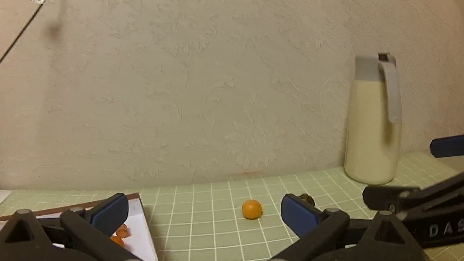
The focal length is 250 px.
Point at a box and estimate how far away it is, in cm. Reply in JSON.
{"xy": [140, 243], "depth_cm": 34.9}
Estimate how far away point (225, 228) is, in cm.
37.7
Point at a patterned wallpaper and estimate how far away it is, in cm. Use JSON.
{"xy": [211, 65], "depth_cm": 49.4}
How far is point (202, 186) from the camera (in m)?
0.520
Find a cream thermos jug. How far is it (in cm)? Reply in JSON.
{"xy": [375, 102], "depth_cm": 38.8}
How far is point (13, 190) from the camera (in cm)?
52.1
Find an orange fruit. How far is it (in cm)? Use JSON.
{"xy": [251, 209], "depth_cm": 38.5}
